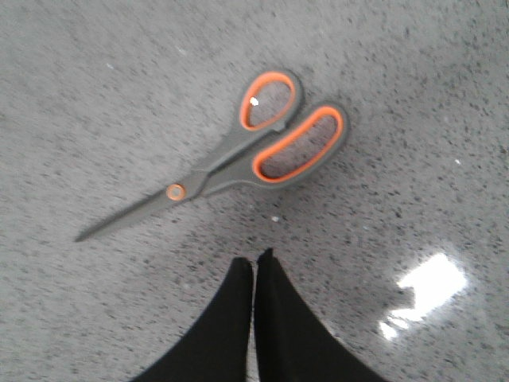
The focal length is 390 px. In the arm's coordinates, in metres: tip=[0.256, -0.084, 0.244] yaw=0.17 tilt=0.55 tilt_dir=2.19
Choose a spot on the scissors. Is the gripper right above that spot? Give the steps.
Scissors: at (239, 157)
Where the gripper would land: (302, 258)
Offset right in the image ≈ -0.042 m
Offset up in the image ≈ 0.063 m
Image right, in the arm's axes = (cos(yaw), sin(yaw)) = (cos(0.17), sin(0.17)) = (0.986, 0.169)
Image up, in the arm's axes = (-sin(yaw), cos(yaw)) = (-0.169, 0.986)
Move = offset right · image right + offset up · image up = -0.042 · (0.986, 0.169) + 0.063 · (-0.169, 0.986) = (-0.052, 0.055) m
Target = tip + move = (0.256, -0.084) + (-0.052, 0.055) = (0.204, -0.029) m
Length of the move = √((-0.052)² + 0.055²) = 0.076 m
Lined up (within 0.02 m)? 0.076 ≥ 0.02, so no
